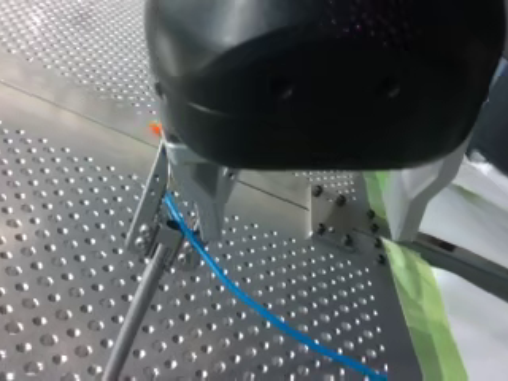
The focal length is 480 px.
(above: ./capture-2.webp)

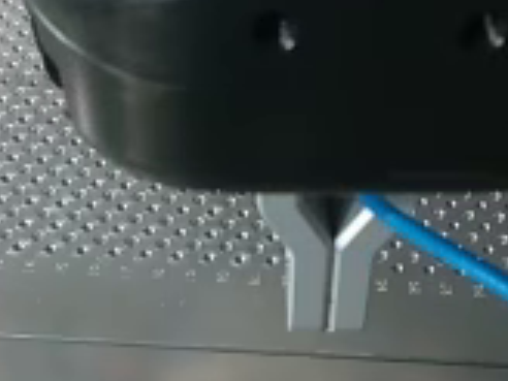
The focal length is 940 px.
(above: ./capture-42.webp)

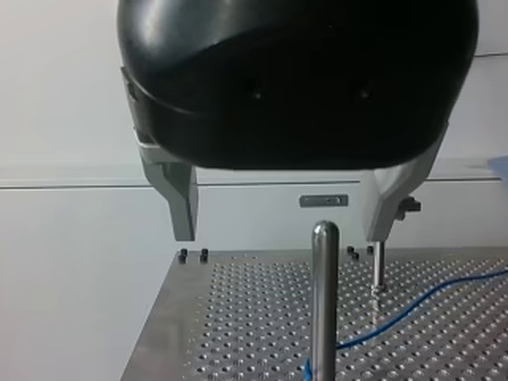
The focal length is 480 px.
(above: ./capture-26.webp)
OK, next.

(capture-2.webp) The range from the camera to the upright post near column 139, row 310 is 22.7 cm.
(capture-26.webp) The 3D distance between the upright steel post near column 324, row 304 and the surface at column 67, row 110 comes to 124.5 cm.
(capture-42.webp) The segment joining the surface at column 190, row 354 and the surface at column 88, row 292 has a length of 7.7 cm.
